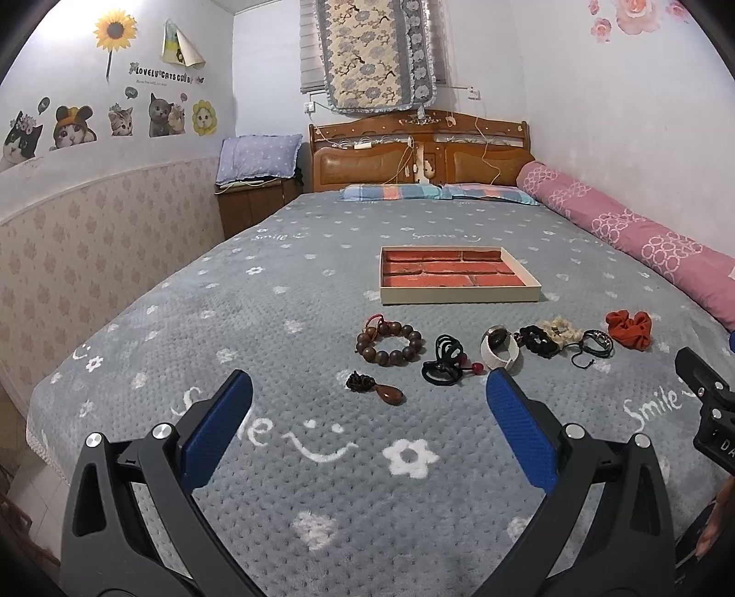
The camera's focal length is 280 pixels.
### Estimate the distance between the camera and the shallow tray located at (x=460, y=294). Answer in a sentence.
Relative to the camera, the shallow tray located at (x=460, y=294) sits at a depth of 1.7 ft.

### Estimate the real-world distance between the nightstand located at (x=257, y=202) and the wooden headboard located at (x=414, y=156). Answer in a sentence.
In the real scene, the nightstand located at (x=257, y=202) and the wooden headboard located at (x=414, y=156) are separated by 4.0 ft, point to point.

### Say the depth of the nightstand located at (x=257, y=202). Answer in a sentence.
From where the picture was taken, the nightstand located at (x=257, y=202) is about 6.4 ft away.

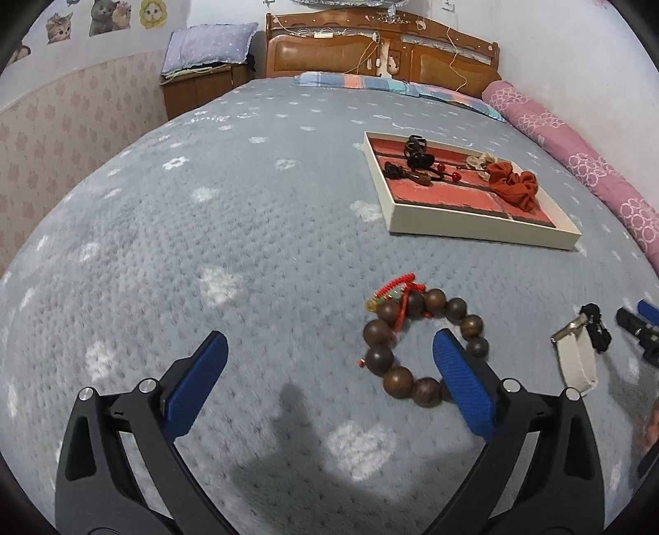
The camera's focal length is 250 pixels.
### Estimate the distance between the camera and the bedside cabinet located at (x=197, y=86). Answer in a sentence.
Relative to the camera, the bedside cabinet located at (x=197, y=86) sits at a depth of 4.1 ft.

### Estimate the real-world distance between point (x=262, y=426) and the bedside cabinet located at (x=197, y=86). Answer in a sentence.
In the real scene, point (x=262, y=426) and the bedside cabinet located at (x=197, y=86) are separated by 6.3 ft, point to point.

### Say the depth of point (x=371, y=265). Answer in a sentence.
From where the picture was taken, point (x=371, y=265) is about 0.7 ft away.

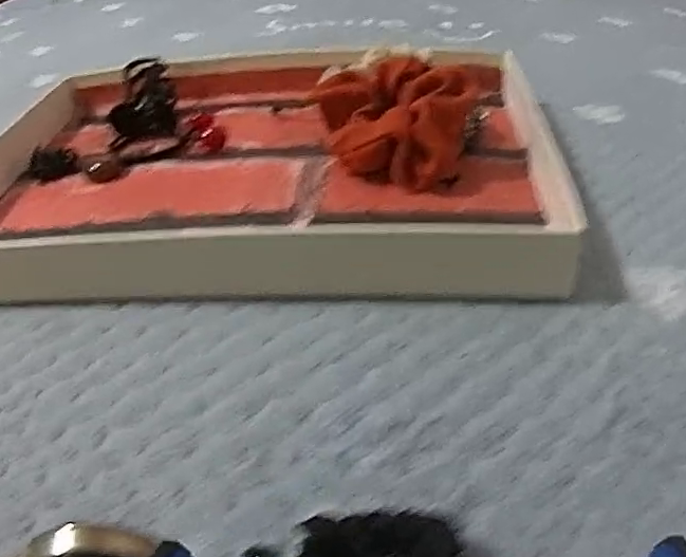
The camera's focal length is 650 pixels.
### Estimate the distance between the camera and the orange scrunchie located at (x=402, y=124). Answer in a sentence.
Relative to the camera, the orange scrunchie located at (x=402, y=124) sits at a depth of 1.1 ft.

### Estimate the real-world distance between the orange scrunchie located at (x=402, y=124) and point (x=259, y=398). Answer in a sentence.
In the real scene, the orange scrunchie located at (x=402, y=124) and point (x=259, y=398) are separated by 0.5 ft, point to point.

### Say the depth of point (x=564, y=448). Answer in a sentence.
From where the picture was taken, point (x=564, y=448) is about 0.7 ft away.

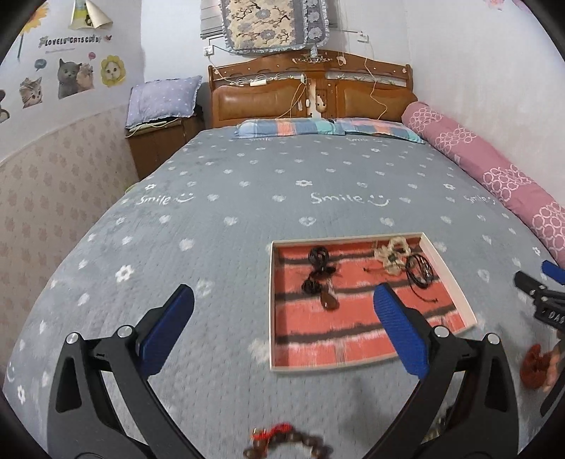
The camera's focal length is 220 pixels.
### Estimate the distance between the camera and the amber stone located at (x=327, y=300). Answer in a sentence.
Relative to the camera, the amber stone located at (x=327, y=300) sits at a depth of 1.1 ft.

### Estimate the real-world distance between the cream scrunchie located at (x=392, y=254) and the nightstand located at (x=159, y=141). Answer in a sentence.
In the real scene, the cream scrunchie located at (x=392, y=254) and the nightstand located at (x=159, y=141) are separated by 5.8 ft, point to point.

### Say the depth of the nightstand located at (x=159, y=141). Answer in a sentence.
From where the picture was taken, the nightstand located at (x=159, y=141) is about 4.8 ft away.

